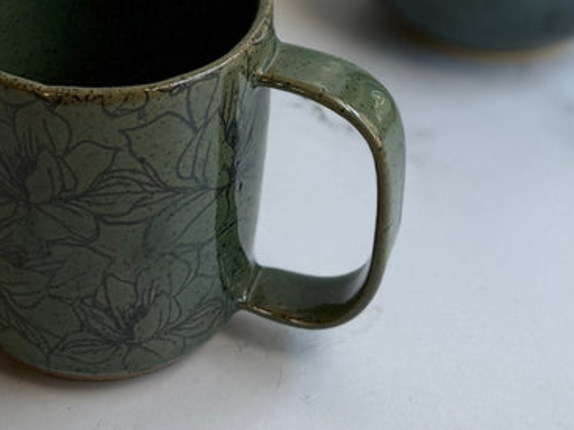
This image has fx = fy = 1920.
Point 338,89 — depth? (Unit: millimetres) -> 498 mm
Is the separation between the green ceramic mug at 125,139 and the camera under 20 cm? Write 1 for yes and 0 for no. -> 0
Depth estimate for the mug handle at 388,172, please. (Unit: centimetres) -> 50.3 cm
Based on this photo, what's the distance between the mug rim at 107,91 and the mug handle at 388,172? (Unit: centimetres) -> 8.2 cm
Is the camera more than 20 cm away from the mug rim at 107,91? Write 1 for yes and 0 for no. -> 1
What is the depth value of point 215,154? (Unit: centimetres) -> 49.4 cm
